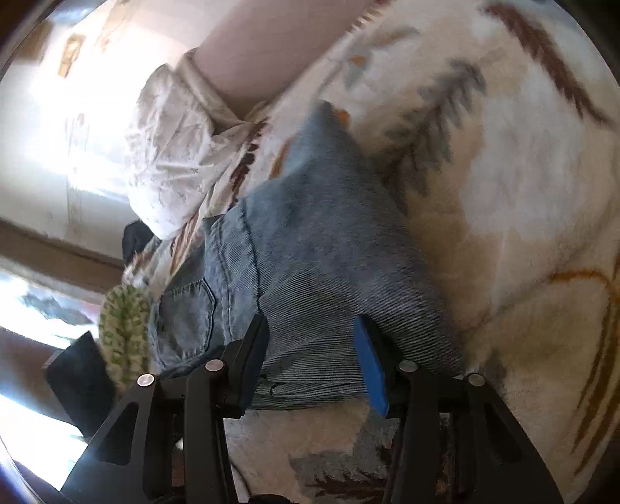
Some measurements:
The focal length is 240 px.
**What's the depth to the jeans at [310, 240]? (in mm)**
About 149 millimetres.

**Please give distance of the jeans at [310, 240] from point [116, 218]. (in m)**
1.277 metres

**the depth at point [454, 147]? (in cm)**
About 10.5 centimetres.

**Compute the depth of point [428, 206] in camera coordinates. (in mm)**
Maybe 112 millimetres.

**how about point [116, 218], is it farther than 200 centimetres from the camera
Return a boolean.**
false

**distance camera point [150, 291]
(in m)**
Somewhere near 0.632 metres.

